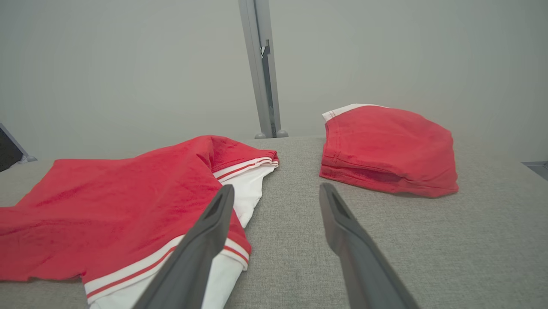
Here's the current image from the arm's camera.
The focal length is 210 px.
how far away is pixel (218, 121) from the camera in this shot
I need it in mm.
About 692 millimeters from the camera.
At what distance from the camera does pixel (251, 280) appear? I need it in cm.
It's about 18 centimeters away.
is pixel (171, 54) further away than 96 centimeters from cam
no
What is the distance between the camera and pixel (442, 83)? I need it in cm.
I'd say 58 centimeters.
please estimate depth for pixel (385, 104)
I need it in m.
Looks like 0.63 meters.
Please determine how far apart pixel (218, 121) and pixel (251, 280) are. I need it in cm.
About 58 centimeters.
